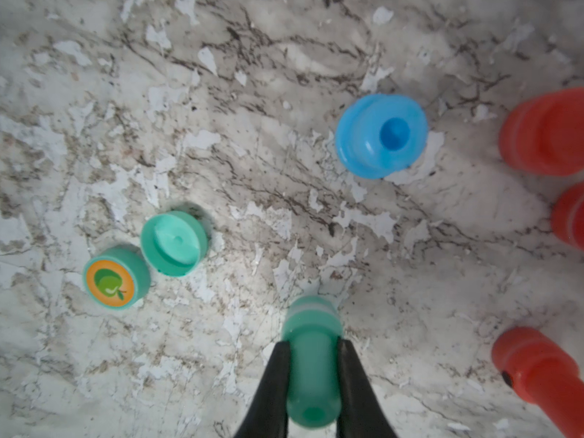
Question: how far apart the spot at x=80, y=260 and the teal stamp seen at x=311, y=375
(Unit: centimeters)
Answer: Approximately 12.0 centimetres.

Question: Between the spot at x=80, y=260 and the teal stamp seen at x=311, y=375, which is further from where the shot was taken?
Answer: The spot at x=80, y=260 is further.

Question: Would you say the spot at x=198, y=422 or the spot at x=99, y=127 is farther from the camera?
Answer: Farther: the spot at x=198, y=422

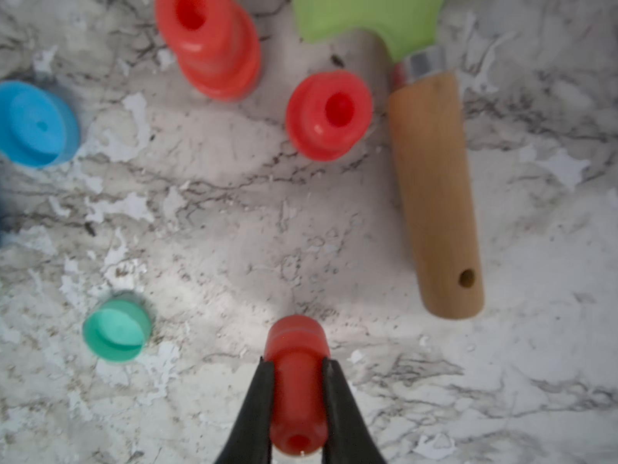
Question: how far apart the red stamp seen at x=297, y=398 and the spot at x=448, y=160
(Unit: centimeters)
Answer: Approximately 8.4 centimetres.

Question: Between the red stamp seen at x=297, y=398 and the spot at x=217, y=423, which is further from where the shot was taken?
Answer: The spot at x=217, y=423 is further.

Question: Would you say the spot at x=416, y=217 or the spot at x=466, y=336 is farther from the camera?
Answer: Farther: the spot at x=466, y=336

